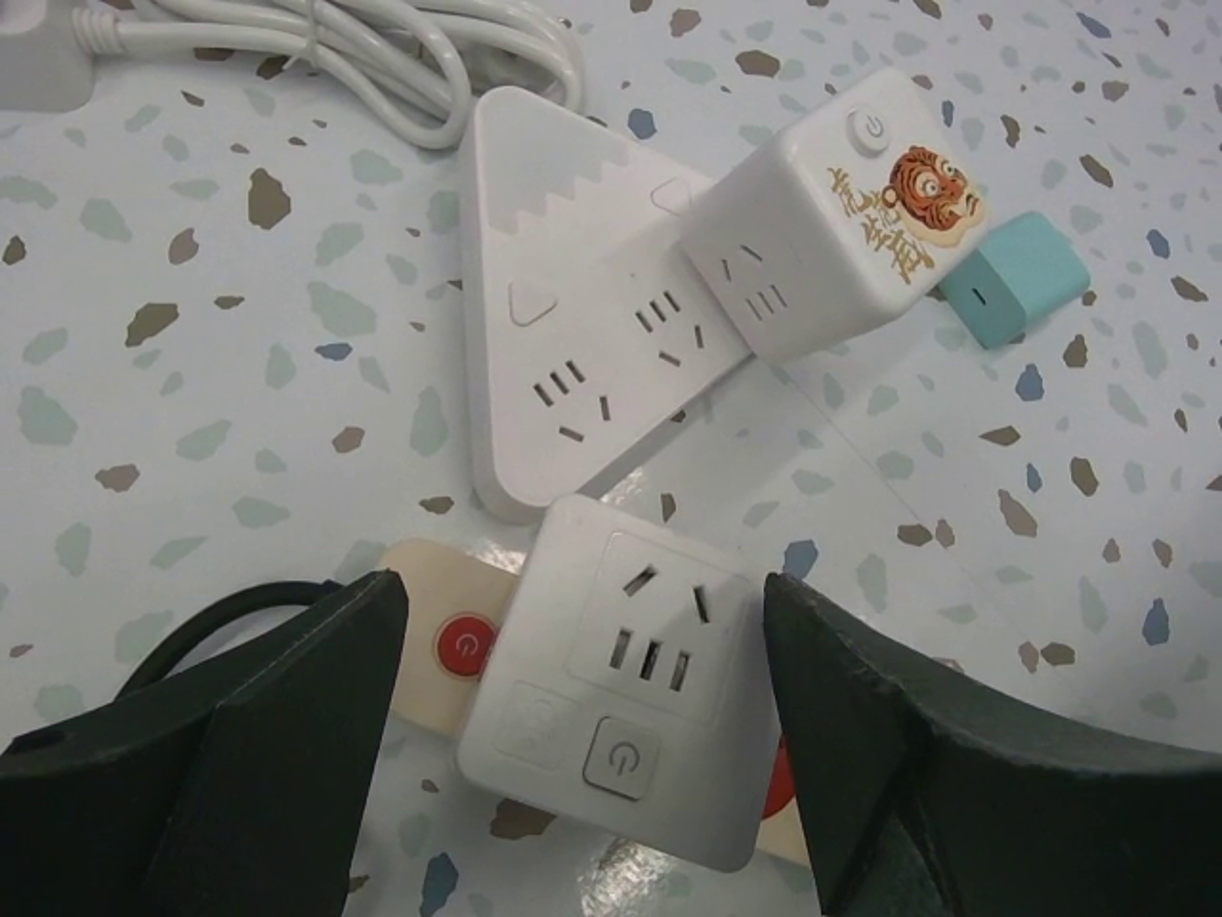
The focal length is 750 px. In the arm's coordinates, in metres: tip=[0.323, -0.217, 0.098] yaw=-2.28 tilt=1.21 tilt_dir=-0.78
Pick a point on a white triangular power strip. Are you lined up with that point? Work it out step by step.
White triangular power strip: at (573, 323)
Going straight down, the gripper lands at: (582, 587)
Error right in the image ≈ 0.003 m
Error up in the image ≈ 0.091 m
Image right, in the arm's axes = (cos(yaw), sin(yaw)) = (cos(-2.28), sin(-2.28)) = (-0.651, -0.759)
Image up, in the arm's axes = (-sin(yaw), cos(yaw)) = (0.759, -0.651)
Move = error right × image right + error up × image up = 0.003 × (-0.651, -0.759) + 0.091 × (0.759, -0.651) = (0.067, -0.062) m
New position = tip + move = (0.323, -0.217) + (0.067, -0.062) = (0.390, -0.279) m
Length of the move = √(0.067² + (-0.062)²) = 0.091 m
Lined up (within 0.02 m)? 0.091 ≥ 0.02, so no
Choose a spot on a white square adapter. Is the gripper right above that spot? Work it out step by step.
White square adapter: at (640, 660)
Going straight down, the gripper lands at: (582, 587)
Error right in the image ≈ 0.011 m
Error up in the image ≈ -0.014 m
Image right, in the arm's axes = (cos(yaw), sin(yaw)) = (cos(-2.28), sin(-2.28)) = (-0.651, -0.759)
Image up, in the arm's axes = (-sin(yaw), cos(yaw)) = (0.759, -0.651)
Move = error right × image right + error up × image up = 0.011 × (-0.651, -0.759) + (-0.014) × (0.759, -0.651) = (-0.018, 0.001) m
New position = tip + move = (0.323, -0.217) + (-0.018, 0.001) = (0.305, -0.216) m
Length of the move = √((-0.018)² + 0.001²) = 0.018 m
Lined up (within 0.02 m)? 0.018 < 0.02, so yes
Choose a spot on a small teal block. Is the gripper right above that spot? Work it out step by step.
Small teal block: at (1009, 281)
Going straight down, the gripper lands at: (582, 587)
Error right in the image ≈ 0.172 m
Error up in the image ≈ 0.136 m
Image right, in the arm's axes = (cos(yaw), sin(yaw)) = (cos(-2.28), sin(-2.28)) = (-0.651, -0.759)
Image up, in the arm's axes = (-sin(yaw), cos(yaw)) = (0.759, -0.651)
Move = error right × image right + error up × image up = 0.172 × (-0.651, -0.759) + 0.136 × (0.759, -0.651) = (-0.009, -0.219) m
New position = tip + move = (0.323, -0.217) + (-0.009, -0.219) = (0.314, -0.436) m
Length of the move = √((-0.009)² + (-0.219)²) = 0.219 m
Lined up (within 0.02 m)? 0.219 ≥ 0.02, so no
